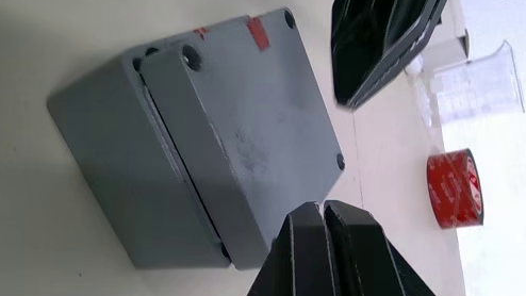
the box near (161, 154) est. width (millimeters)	92
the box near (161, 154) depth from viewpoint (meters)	0.119
